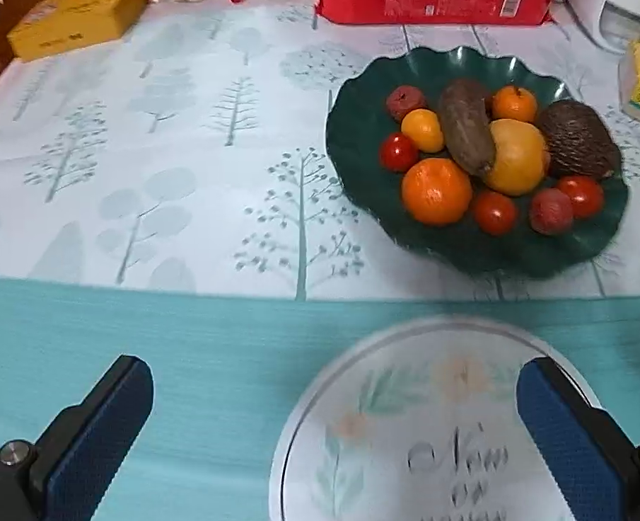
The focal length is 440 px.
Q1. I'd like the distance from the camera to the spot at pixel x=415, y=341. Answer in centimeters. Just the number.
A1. 25.1

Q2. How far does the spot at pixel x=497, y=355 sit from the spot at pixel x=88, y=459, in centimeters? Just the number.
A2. 22.9

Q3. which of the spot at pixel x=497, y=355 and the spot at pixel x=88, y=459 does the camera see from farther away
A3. spot at pixel x=497, y=355

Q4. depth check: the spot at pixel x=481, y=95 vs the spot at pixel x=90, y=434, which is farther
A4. spot at pixel x=481, y=95

